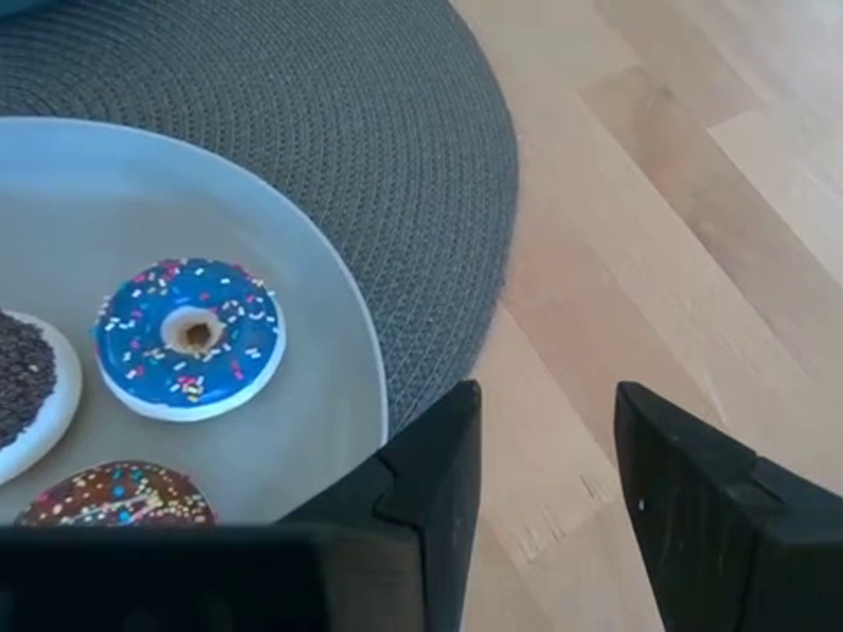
In the tool frame, the up-or-down offset from the tool line to the chocolate donut at (125, 492) is 35 millimeters down.
My fingers reach the white-iced donut at (0, 436) once I move 137 millimeters left, 21 millimeters down and 26 millimeters forward.
The arm's lateral step to align the jaws with the chocolate donut at (125, 492) is 106 millimeters left.
Measured from the fingertips, the small blue donut at (172, 374) is 114 millimeters away.
The planar move that aligns the end effector with the plate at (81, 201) is 153 millimeters left and 26 millimeters up.
Looking down the gripper's axis, the fingertips are behind the plate by 95 millimeters.
